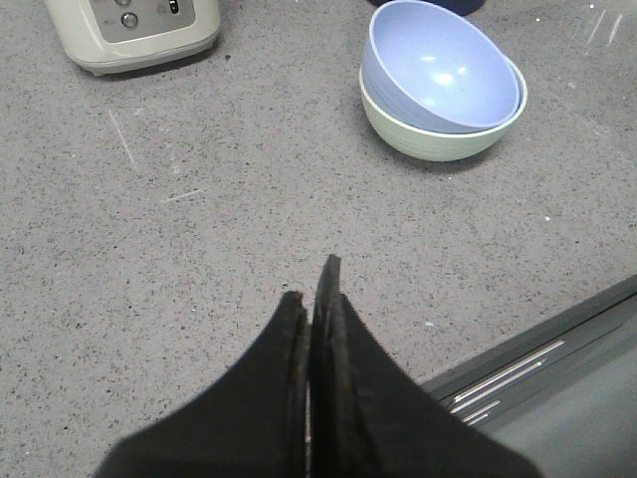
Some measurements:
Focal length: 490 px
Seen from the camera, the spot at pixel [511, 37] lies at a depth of 21 inches.
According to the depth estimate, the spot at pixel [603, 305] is 14 inches from the camera.
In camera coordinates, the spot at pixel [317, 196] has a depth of 15 inches.
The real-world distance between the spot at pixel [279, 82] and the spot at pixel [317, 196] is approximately 6 inches.
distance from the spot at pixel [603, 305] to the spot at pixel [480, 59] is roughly 9 inches
